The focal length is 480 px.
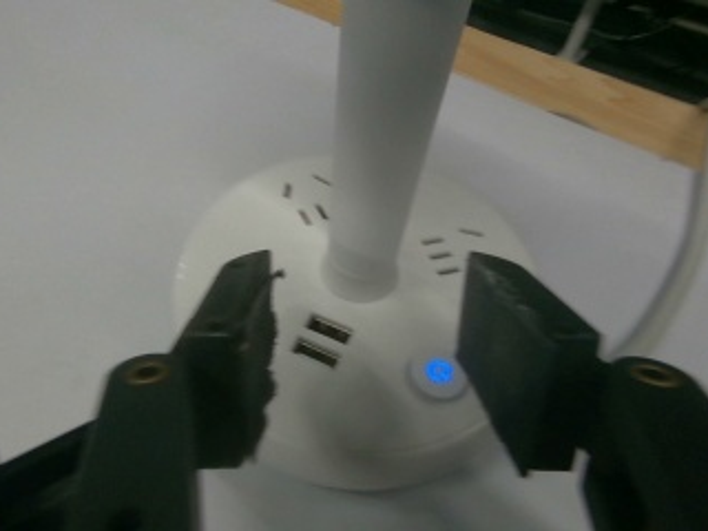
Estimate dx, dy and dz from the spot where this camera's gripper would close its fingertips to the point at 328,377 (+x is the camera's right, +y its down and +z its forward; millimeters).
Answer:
(-8, 24, 18)

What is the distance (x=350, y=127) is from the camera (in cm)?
10.4

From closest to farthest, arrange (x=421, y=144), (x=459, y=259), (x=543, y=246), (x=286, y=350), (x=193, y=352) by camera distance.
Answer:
(x=193, y=352) → (x=421, y=144) → (x=286, y=350) → (x=459, y=259) → (x=543, y=246)

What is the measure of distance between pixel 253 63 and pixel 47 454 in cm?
25.8

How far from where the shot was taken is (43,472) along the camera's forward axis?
58mm

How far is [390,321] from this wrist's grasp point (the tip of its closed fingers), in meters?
0.033

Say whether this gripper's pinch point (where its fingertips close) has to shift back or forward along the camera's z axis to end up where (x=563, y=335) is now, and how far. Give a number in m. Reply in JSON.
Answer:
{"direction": "back", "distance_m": 0.040}

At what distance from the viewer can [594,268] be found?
0.203 meters

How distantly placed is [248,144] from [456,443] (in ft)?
0.548

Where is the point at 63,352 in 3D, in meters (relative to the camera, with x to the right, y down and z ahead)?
(-0.100, 0.030, 0.158)

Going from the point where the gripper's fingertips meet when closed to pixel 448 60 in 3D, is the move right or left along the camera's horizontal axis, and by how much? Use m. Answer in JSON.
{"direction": "right", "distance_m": 0.017}

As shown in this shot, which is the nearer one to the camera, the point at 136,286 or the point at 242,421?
the point at 242,421

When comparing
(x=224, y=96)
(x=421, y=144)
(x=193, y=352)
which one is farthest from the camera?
(x=224, y=96)

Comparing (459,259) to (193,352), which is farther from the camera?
(459,259)

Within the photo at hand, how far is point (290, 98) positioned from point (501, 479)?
20.4 centimetres

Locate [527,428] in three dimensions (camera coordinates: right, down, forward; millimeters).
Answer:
(27, 26, 78)

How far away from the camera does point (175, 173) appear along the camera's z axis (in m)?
0.214

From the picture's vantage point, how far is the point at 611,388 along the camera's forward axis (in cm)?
6.8

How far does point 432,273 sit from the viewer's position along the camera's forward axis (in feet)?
0.507

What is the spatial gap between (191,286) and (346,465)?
0.069 metres

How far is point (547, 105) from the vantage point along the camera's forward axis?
309 millimetres

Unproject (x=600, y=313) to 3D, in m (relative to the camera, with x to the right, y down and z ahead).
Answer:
(0.094, 0.018, 0.190)

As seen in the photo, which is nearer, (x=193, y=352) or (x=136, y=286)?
(x=193, y=352)

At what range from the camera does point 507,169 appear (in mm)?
236

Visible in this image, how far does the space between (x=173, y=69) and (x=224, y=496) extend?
0.227 metres

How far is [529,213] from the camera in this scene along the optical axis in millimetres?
219
